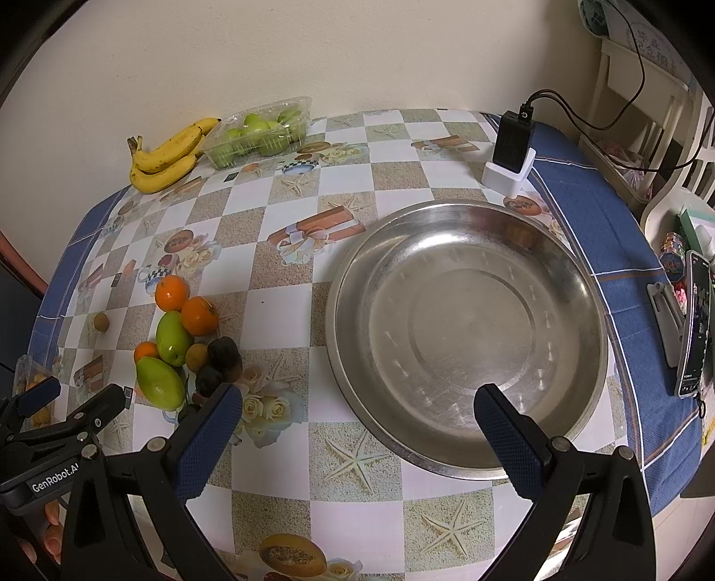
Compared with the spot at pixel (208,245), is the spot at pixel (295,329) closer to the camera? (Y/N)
Y.

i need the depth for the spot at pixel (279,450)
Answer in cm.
18.1

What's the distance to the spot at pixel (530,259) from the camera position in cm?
22.4

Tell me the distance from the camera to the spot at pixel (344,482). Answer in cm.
16.6

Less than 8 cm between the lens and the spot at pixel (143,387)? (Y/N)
N.

